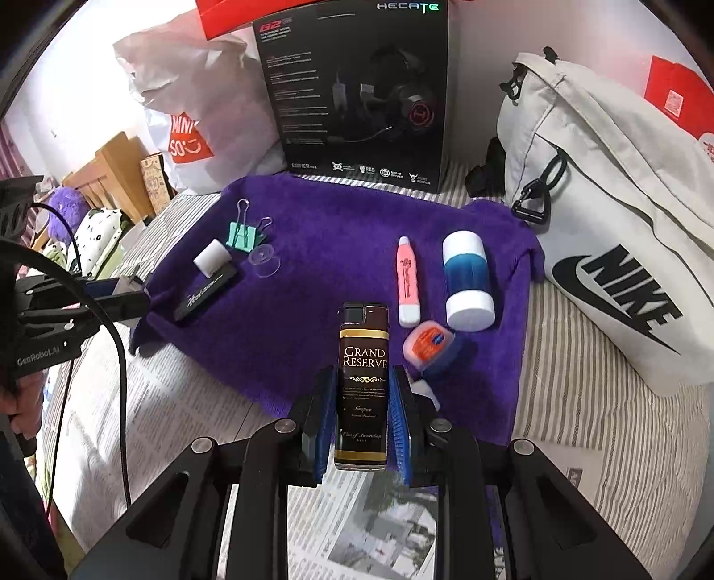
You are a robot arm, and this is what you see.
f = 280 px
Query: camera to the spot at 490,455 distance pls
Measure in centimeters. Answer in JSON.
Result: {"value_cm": 6.9}
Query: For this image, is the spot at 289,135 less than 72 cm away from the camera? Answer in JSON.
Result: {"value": true}
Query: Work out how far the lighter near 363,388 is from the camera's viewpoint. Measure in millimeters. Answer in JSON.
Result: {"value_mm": 116}
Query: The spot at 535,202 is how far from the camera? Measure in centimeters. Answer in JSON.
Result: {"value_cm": 17.4}
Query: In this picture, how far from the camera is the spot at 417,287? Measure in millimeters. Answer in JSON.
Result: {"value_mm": 214}
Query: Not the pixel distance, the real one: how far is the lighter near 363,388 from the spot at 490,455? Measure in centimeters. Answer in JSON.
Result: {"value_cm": 6.2}
